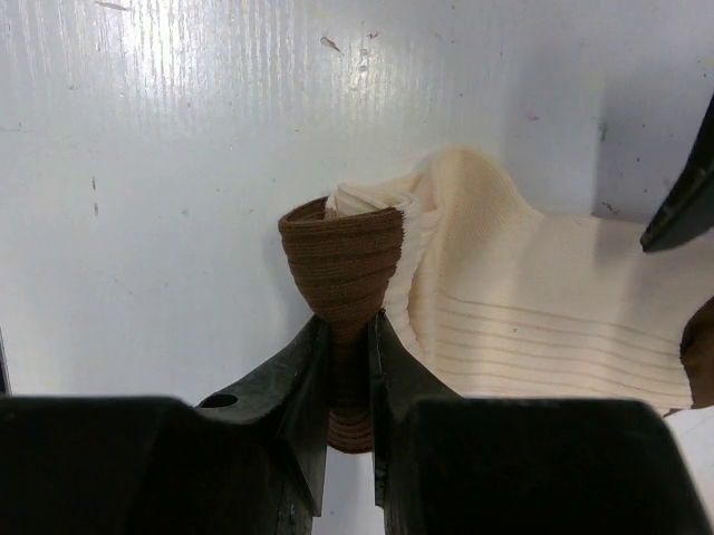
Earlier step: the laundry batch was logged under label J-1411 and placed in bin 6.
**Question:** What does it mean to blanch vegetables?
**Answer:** Boil them briefly, then cool quickly

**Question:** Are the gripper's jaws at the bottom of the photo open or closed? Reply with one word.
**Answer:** Closed

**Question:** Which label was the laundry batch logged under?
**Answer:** J-1411

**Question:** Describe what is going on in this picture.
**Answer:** A black gripper is pinching the brown part of a cream and brown piece of ribbed fabric that looks like a sock. The fabric lies on a white, scuffed surface with small marks on it. Another dark object, possibly a second gripper, reaches in from the right edge.

**Question:** How close are the fingertips to the cream sock at (536, 312), distance-wise? (Unit: mm) No need to be exact.
**Answer:** 75 mm

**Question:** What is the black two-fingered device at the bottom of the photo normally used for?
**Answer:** It is used for grasping and holding objects.

